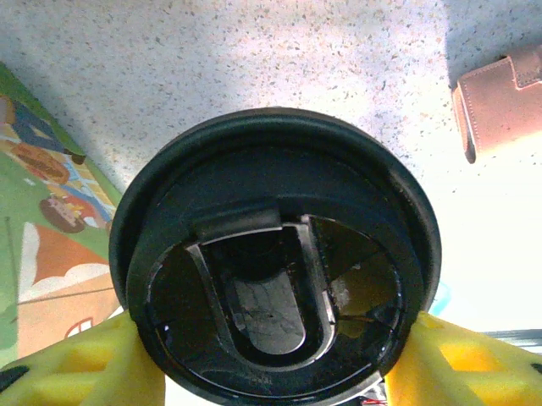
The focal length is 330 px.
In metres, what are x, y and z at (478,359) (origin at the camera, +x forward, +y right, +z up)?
(0.071, 0.045, -0.033)

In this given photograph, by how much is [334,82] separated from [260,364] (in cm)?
25.2

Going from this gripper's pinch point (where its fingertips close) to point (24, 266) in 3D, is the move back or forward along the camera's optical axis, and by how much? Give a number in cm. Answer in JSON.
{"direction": "forward", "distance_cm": 7.0}

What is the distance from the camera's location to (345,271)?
0.073m

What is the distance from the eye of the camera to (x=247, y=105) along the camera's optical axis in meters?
0.282

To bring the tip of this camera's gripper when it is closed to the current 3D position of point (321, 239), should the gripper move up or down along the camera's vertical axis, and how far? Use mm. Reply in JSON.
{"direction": "up", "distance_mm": 28}

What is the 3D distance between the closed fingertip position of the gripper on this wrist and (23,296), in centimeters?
13.6

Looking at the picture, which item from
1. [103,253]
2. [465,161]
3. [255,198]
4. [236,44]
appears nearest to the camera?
[255,198]

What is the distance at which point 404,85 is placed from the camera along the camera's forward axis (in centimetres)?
28.3

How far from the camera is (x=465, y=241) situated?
1.058 feet

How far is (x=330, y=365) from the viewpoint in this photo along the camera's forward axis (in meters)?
0.086

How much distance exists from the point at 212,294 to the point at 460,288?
0.337 m

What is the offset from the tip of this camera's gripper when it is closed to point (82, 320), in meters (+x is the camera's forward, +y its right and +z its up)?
(0.093, -0.109, -0.030)

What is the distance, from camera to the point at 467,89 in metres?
0.271

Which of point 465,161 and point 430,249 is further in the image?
point 465,161

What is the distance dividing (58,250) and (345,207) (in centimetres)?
18.5

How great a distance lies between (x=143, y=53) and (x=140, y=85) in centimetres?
2.5

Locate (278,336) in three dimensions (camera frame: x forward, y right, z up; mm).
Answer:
(80, 1, -31)

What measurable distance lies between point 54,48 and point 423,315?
1.054 ft

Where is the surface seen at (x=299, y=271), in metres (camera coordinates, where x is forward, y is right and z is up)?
(0.072, 0.006, -0.014)

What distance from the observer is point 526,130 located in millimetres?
277

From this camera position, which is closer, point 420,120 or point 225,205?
point 225,205

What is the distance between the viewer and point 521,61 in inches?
10.45

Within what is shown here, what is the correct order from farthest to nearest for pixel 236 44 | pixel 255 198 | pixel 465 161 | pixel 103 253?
1. pixel 465 161
2. pixel 236 44
3. pixel 103 253
4. pixel 255 198

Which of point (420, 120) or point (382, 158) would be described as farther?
point (420, 120)

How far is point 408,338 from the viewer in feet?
0.278

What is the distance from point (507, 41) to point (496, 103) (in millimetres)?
56
